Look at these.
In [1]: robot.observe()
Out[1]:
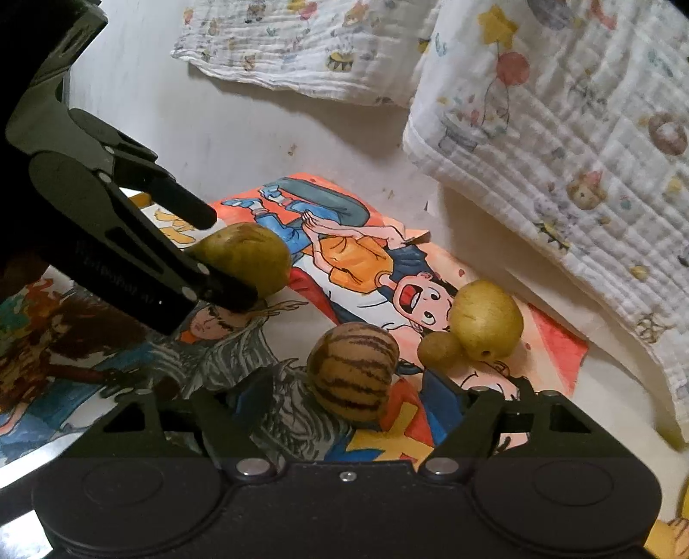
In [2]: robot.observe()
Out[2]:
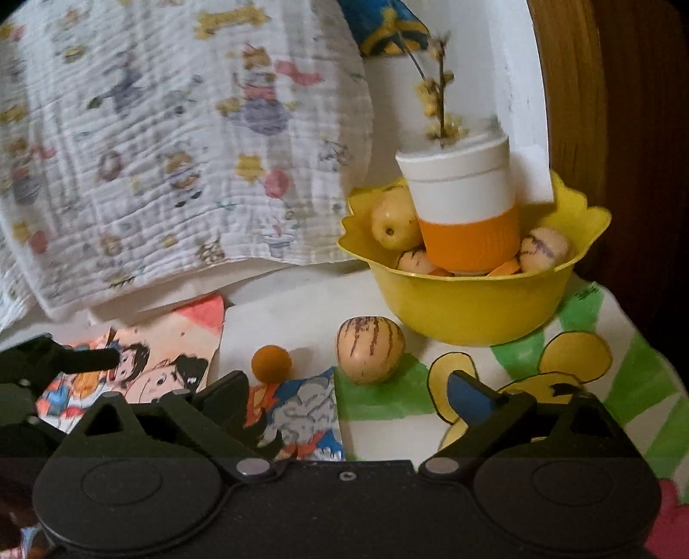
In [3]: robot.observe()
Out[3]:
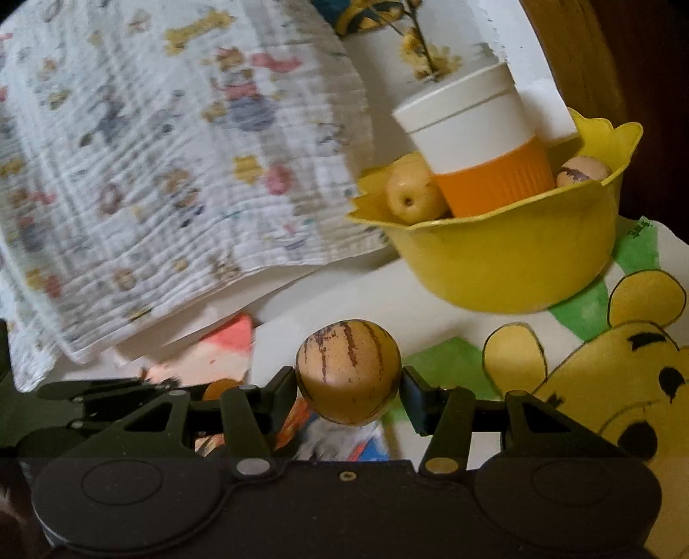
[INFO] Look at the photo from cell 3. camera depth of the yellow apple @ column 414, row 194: 0.224 m
